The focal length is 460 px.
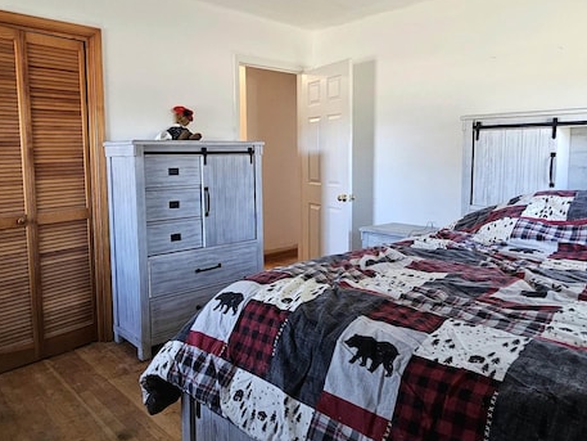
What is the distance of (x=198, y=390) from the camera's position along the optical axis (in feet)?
4.84

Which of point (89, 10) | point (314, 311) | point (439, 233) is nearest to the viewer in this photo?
point (314, 311)

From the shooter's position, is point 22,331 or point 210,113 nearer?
point 22,331

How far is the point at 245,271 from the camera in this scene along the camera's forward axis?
3.37 m

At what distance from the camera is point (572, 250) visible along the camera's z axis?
199cm

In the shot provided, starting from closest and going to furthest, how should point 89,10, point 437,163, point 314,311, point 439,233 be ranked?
point 314,311 < point 439,233 < point 89,10 < point 437,163

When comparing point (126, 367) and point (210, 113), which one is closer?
point (126, 367)

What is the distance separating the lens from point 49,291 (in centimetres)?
295

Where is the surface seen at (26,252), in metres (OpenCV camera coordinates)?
(-1.60, 0.19, 2.82)

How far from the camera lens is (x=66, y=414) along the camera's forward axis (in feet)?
7.71

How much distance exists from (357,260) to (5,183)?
2123 mm

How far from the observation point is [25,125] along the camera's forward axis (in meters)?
2.72

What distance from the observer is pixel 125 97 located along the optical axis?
10.1 ft

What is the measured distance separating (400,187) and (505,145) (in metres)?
0.91

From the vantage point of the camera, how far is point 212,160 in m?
3.07

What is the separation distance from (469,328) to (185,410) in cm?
102

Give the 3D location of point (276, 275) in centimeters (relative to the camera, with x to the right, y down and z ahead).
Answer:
(-6, 19, 163)

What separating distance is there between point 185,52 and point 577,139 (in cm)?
268

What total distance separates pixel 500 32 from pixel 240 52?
1907 millimetres

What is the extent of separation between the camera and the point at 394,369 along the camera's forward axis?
3.55ft

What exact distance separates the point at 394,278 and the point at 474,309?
0.35 metres

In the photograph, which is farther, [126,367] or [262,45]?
[262,45]

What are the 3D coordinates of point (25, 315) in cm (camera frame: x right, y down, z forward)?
(-161, 57, 285)
